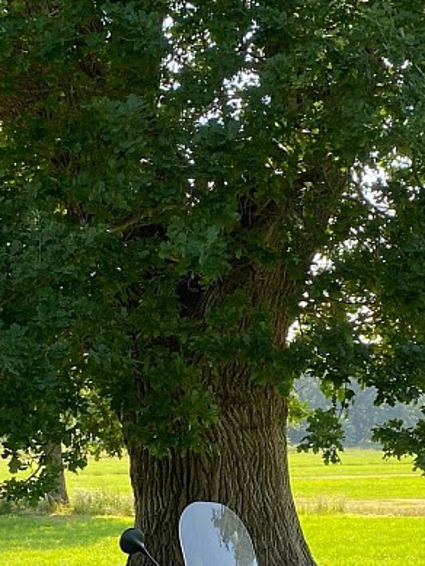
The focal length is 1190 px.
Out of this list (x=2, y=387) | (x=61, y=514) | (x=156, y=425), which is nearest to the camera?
(x=2, y=387)

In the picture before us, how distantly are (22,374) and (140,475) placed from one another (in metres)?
3.67

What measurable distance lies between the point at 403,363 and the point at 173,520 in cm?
251

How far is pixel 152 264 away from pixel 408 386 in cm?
199

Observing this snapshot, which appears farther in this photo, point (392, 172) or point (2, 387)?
point (392, 172)

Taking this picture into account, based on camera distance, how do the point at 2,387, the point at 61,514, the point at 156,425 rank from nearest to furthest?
the point at 2,387 < the point at 156,425 < the point at 61,514

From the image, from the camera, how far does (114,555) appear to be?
75.9ft

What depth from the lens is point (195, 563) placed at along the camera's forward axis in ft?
20.0

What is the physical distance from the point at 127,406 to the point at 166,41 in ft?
8.44

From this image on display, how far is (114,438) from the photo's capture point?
33.7 feet

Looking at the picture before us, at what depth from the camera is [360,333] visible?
949 cm

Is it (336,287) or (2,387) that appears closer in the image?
(2,387)

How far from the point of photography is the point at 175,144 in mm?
7552

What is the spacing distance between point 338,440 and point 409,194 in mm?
1954

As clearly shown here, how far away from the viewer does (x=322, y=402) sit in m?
10.7

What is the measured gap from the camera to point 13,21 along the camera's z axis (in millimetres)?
7598

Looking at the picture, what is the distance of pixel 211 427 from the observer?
9.70m

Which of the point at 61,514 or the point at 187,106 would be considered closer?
the point at 187,106

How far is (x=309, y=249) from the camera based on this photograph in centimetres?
892

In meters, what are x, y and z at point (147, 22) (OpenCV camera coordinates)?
(-0.41, -1.62, 7.45)

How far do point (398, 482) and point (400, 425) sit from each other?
5660 cm

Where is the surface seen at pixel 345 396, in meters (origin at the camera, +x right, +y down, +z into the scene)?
(1.01, 0.87, 9.16)

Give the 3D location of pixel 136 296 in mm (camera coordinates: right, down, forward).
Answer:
(-561, 96, 8702)
